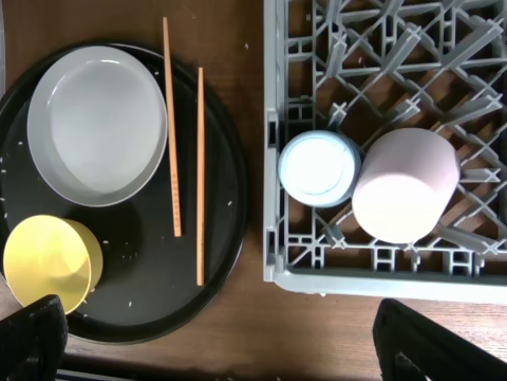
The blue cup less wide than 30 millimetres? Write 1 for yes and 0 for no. 0
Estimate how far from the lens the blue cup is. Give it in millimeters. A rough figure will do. Along the camera's viewing axis, the blue cup is 263 millimetres out.
